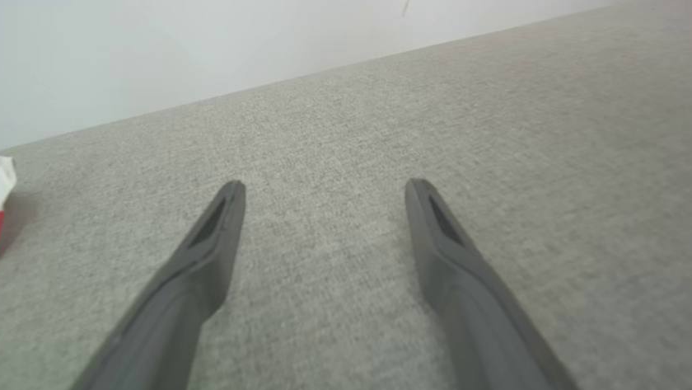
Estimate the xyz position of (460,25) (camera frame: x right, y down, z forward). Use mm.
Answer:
(137, -201, 470)

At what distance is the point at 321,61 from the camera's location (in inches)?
16.94

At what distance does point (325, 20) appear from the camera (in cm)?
40.4

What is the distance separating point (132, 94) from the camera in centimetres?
37.4

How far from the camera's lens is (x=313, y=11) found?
39.5 cm

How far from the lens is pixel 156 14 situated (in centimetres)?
34.3

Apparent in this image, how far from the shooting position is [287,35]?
0.400 m

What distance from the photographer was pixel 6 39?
1.014 ft

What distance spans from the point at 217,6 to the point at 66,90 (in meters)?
0.162

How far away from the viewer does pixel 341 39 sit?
424 mm

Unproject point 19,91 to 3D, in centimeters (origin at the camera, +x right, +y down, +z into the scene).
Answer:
(-29.7, -9.3, 33.5)

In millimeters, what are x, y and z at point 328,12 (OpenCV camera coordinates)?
(-18, -188, 401)

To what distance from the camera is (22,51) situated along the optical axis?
319 mm
